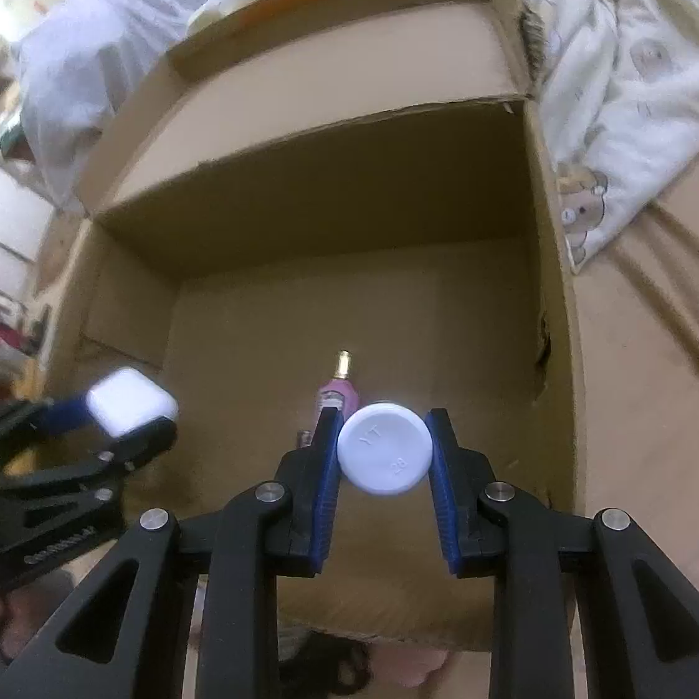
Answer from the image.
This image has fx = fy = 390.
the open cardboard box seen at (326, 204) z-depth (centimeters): 19.4
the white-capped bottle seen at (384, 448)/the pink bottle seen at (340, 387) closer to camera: white-capped bottle
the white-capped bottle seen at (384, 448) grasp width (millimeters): 25
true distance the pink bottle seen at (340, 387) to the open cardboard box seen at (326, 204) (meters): 0.097
